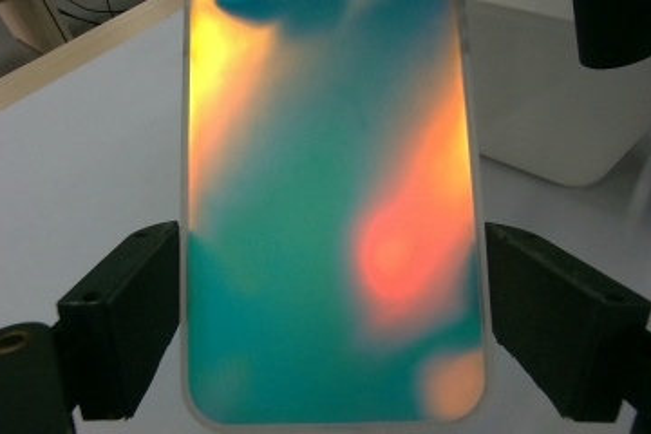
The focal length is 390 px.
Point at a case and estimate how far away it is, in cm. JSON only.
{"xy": [330, 225], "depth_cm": 9.4}
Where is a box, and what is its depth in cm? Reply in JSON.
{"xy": [566, 118], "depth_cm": 20.1}
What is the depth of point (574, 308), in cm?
6.9
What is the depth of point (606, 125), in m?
0.192
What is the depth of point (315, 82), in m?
0.097
